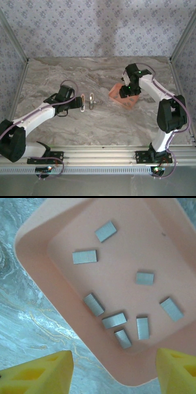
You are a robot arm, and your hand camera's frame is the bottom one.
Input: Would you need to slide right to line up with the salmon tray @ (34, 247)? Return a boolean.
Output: False
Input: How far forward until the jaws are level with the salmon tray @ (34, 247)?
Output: About 0.093 metres.
